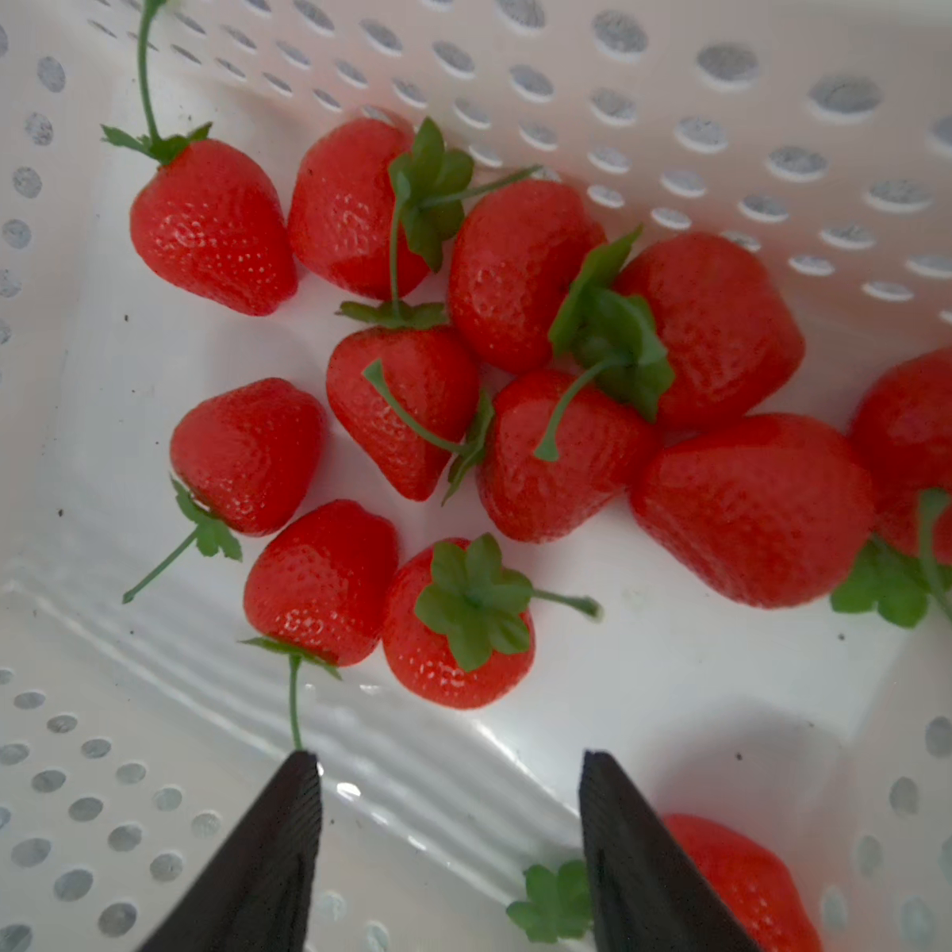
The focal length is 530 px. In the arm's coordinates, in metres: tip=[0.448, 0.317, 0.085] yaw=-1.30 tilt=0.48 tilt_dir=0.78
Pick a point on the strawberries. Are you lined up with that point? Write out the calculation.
Strawberries: pixel (416, 413)
Where the gripper would land: (497, 695)
Error right in the image: about -0.020 m
Error up in the image: about 0.063 m
Image right, in the arm's axes = (cos(yaw), sin(yaw)) = (cos(-1.30), sin(-1.30)) = (0.267, -0.964)
Image up, in the arm's axes = (-sin(yaw), cos(yaw)) = (0.964, 0.267)
Move = error right * image right + error up * image up = -0.020 * (0.267, -0.964) + 0.063 * (0.964, 0.267) = (0.055, 0.036) m
New position = tip + move = (0.448, 0.317) + (0.055, 0.036) = (0.503, 0.353) m
Distance to move = sqrt(0.055^2 + 0.036^2) = 0.066 m
Lined up (within 0.02 m)? 0.066 >= 0.02, so no
